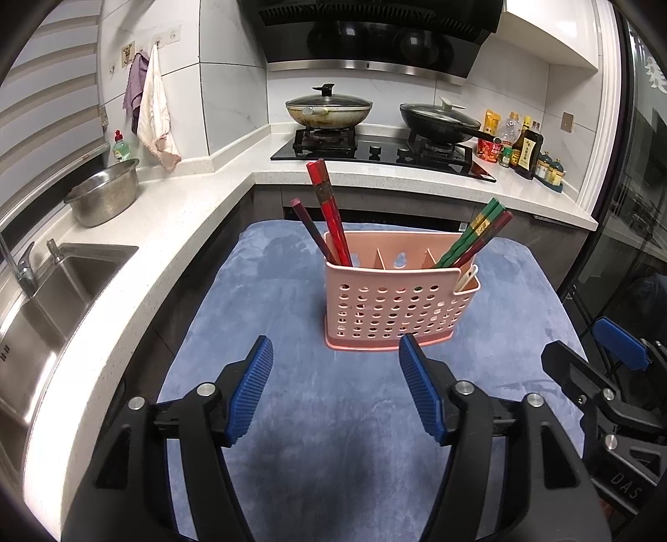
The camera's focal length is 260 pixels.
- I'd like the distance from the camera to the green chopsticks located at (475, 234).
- roughly 0.218 metres
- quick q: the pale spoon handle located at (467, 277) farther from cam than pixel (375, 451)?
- yes
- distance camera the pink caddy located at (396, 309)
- roughly 0.275 metres
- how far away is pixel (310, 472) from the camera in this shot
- roughly 0.211 metres
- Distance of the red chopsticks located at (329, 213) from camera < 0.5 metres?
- yes
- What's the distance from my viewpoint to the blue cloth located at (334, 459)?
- roughly 0.224 metres
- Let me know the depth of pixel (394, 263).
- roughly 0.310 metres
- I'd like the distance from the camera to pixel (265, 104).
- roughly 1.004 metres
